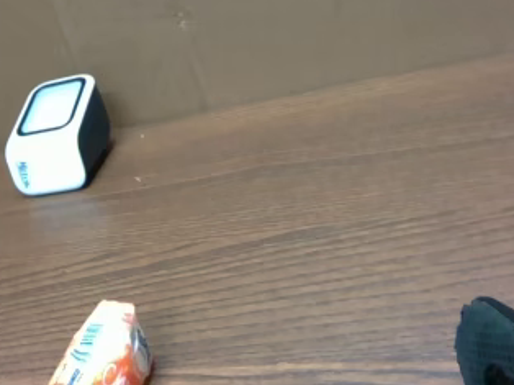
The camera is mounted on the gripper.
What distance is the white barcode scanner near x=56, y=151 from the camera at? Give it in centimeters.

I'd say 55.5 cm.

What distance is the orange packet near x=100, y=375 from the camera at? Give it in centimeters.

I'd say 27.8 cm.

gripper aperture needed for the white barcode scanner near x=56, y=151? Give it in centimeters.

Best guess: 11.7 cm.

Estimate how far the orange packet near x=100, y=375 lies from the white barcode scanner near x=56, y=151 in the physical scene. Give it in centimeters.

The distance is about 31.3 cm.

